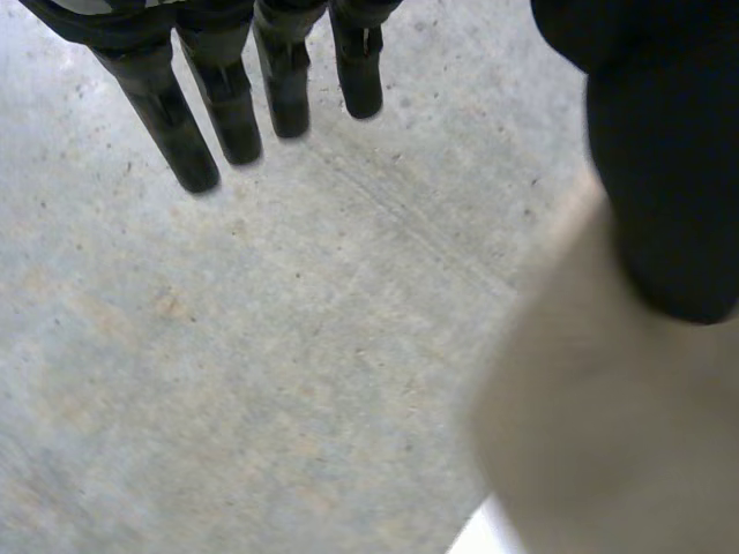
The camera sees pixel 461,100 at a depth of 56.2 centimeters.
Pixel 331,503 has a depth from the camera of 48.6 centimeters.
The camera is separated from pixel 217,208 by 51.3 centimeters.
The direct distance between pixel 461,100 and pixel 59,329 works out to 52.9 centimeters.
